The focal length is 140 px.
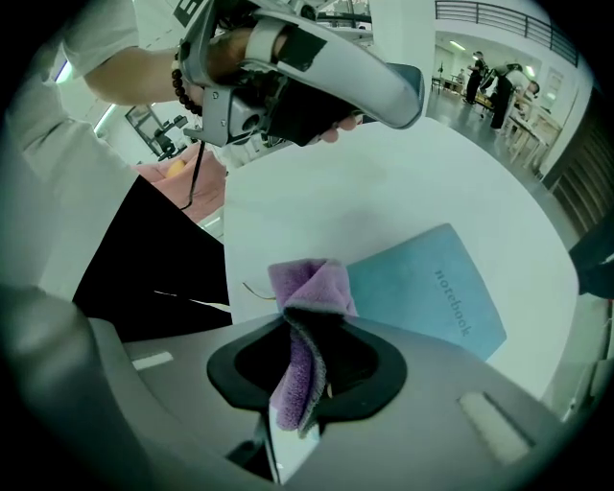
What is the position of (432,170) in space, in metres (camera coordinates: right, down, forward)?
(0.210, -0.120, 0.187)

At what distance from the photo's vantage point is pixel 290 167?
253mm

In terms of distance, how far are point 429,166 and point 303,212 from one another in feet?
0.772

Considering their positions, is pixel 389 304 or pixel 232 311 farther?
pixel 232 311

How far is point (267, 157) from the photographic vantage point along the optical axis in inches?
11.41

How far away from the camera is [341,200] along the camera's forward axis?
0.190m

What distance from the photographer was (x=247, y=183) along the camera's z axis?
25.8cm

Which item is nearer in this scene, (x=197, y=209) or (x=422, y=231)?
(x=422, y=231)

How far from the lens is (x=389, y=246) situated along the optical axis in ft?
0.479

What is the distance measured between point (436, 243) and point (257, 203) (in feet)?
0.823

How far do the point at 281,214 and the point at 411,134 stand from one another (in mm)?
348

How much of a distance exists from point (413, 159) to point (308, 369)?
326 mm

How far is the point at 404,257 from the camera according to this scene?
0.439ft

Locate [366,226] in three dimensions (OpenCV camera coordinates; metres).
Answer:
(0.069, -0.017, 0.164)

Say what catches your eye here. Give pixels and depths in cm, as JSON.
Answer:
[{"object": "notebook", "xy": [422, 288], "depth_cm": 11.5}]

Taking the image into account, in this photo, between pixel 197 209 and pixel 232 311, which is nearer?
pixel 232 311

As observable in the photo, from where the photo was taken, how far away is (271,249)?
176mm

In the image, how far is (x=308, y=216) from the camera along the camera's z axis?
189mm
